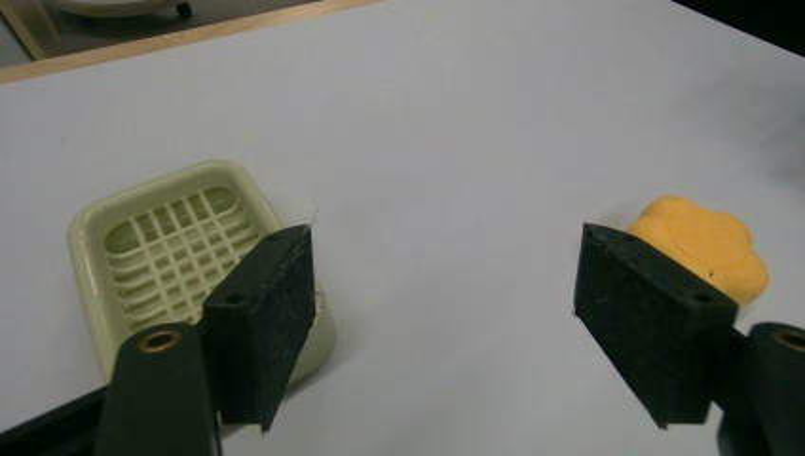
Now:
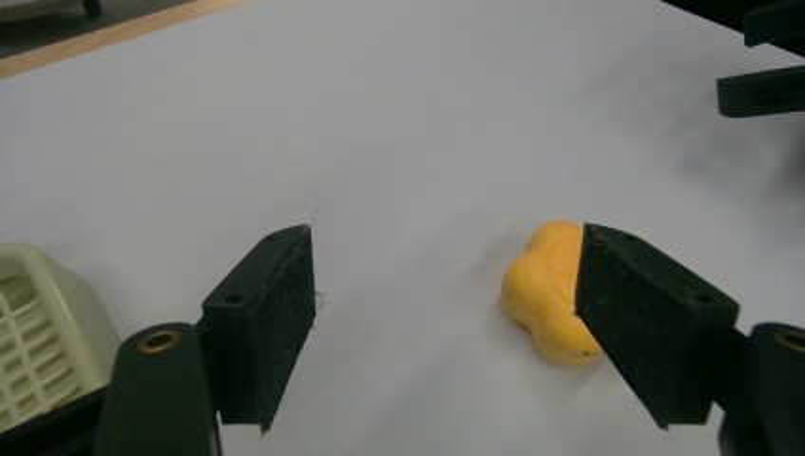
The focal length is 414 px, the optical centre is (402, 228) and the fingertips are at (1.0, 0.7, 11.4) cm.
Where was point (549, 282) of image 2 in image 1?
[670, 239]
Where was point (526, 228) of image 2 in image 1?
[632, 208]
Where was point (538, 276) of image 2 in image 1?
[658, 233]
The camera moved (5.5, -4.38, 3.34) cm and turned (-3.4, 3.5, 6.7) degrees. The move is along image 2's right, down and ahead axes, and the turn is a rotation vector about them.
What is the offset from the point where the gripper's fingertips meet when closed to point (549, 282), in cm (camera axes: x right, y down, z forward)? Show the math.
Same point in image 1: (670, 239)
Lens distortion: small
Corrected for the turn = (670, 239) rotated by (3.4, -3.5, -6.7) degrees = (634, 186)
Shift in y = 186 - 282 = -96 px
Pixels from centre = 186 - 228 = -42 px
Depth = (focal length * move down - pixels from centre * move ahead) / shift = (414 * (-4.38) - (-42) * 3.34) / (-96) = (-1813.32 - (-140.28)) / (-96) = -1673.04 / (-96) = 17.4 cm
Right of the camera = (x - centre x) * depth / focal length = (549 - 402) * 17.4 / 414 = 6.2 cm
Down from the camera = (y - centre y) * depth / focal length = (282 - 228) * 17.4 / 414 = 2.3 cm
From the fingertips = (right, down, depth) - fingertips = (6.2, 2.3, 17.4) - (1.0, 0.7, 11.4) = (5.2, 1.6, 6.0) cm
Is that point where the fingertips would close? no
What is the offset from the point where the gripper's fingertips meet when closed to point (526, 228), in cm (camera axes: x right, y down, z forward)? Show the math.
Same point in image 1: (632, 208)
Lens distortion: small
Corrected for the turn = (632, 208) rotated by (3.4, -3.5, -6.7) degrees = (596, 160)
Shift in x = 596 - 526 = 70 px
Pixels from centre = 596 - 402 = 194 px
Depth = (focal length * move right - pixels from centre * move ahead) / shift = (414 * 5.5 - 194 * 3.34) / 70 = (2277 - 647.96) / 70 = 1629.04 / 70 = 23.3 cm
Right of the camera = (x - centre x) * depth / focal length = (526 - 402) * 23.3 / 414 = 7.0 cm
Down from the camera = (y - centre y) * depth / focal length = (228 - 228) * 23.3 / 414 = 0.0 cm
From the fingertips = (right, down, depth) - fingertips = (7.0, 0.0, 23.3) - (1.0, 0.7, 11.4) = (6.0, -0.7, 11.9) cm
Is that point where the fingertips would close? no
